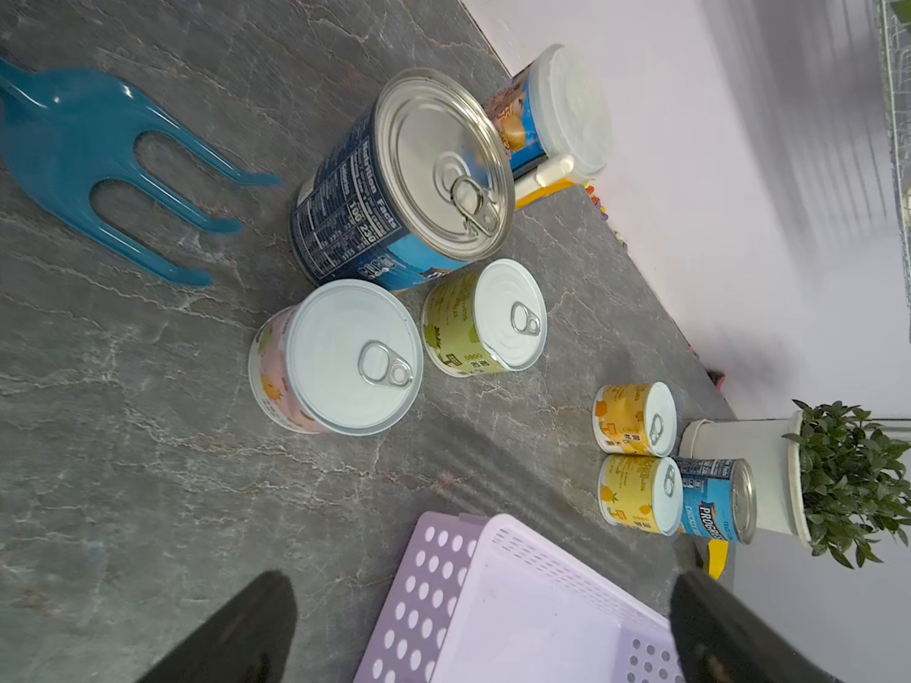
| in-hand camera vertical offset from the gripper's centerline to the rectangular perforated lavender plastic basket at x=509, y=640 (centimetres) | 26.4 down |
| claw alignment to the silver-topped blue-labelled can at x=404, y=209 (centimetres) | 3.1 to the left, 6.2 up |
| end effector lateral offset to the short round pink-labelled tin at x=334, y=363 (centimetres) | 6.9 to the left |
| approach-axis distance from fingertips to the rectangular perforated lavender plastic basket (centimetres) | 14.5 |
